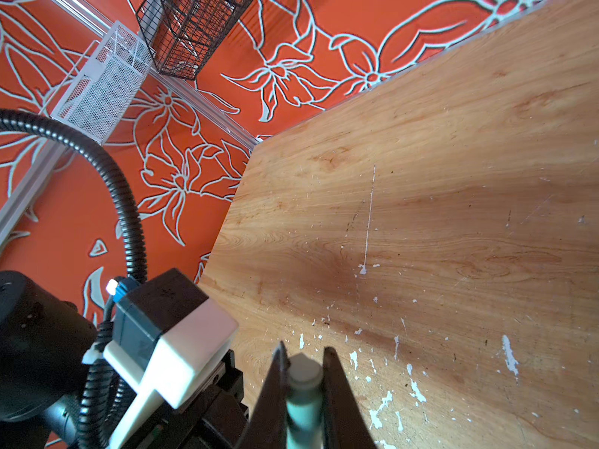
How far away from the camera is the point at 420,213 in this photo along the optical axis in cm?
32.6

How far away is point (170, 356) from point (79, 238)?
2.345 feet

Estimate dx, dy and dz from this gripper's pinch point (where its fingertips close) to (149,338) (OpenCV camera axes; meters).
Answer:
(-0.062, -0.005, 0.008)

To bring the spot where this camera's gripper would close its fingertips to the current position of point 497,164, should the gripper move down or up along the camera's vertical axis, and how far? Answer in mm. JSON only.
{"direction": "up", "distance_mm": 113}

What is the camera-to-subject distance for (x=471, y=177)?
29.7cm

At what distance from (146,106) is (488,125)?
2.691 ft

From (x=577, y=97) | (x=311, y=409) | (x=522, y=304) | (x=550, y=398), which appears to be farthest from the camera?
(x=577, y=97)

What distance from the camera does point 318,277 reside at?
16.31 inches

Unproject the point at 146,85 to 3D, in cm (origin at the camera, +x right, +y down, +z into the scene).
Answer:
(-43.9, -37.5, 72.5)

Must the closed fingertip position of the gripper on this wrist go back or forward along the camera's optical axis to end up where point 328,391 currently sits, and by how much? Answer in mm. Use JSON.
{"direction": "back", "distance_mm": 23}

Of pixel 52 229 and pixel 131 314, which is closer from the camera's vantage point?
pixel 131 314

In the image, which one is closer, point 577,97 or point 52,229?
point 577,97

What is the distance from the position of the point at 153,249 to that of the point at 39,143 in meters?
0.332

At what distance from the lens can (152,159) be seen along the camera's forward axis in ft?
2.401

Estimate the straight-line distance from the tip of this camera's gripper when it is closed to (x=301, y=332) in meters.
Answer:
0.318

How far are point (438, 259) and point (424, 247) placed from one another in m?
0.022

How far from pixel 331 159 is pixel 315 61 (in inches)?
8.47

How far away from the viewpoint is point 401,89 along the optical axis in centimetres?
45.0

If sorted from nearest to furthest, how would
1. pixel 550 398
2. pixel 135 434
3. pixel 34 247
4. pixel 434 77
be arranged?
pixel 135 434
pixel 550 398
pixel 434 77
pixel 34 247

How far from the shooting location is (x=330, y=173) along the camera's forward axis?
0.505 m

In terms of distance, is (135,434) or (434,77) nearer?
(135,434)

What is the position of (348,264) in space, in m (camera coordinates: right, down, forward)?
(0.075, 0.056, 0.380)

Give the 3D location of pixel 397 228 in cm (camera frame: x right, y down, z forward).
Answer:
(13.6, 0.5, 34.4)

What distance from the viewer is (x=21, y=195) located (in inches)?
21.77

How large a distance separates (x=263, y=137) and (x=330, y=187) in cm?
49.2

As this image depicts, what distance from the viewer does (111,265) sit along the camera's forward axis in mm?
668

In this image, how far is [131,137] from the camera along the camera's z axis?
0.700 m
